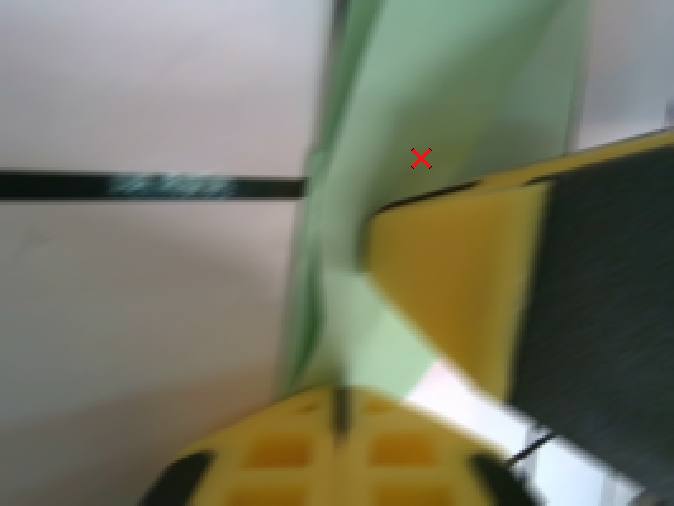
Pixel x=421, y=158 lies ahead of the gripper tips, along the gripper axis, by 3 cm.
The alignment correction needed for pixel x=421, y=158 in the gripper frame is 2 cm right and 5 cm up.
